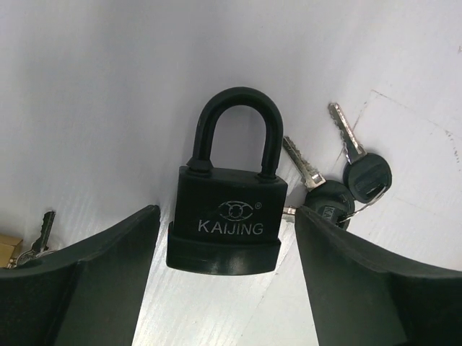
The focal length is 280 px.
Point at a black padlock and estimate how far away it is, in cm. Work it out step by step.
Position in the image: (224, 230)
Edge pixels: (220, 274), (242, 87)
Apparent size = sqrt((242 - 220)^2 + (274 - 87)^2) = 188 px
Real size: about 8.7 cm
Distance = focal length * real size / apparent size = 280 * 8.7 / 188 = 13.0 cm
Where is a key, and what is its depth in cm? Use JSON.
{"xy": [368, 171], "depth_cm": 15.5}
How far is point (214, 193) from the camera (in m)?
0.125
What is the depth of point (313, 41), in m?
0.134
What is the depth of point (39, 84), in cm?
12.1
